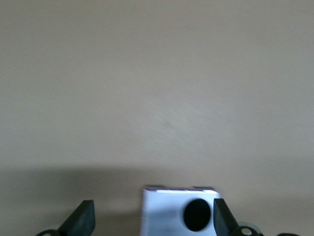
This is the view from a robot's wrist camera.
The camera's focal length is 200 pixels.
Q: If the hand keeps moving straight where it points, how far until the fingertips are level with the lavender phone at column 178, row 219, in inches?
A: 1.5 in
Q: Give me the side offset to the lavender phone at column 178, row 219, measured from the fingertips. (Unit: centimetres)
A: Right 2.2 cm
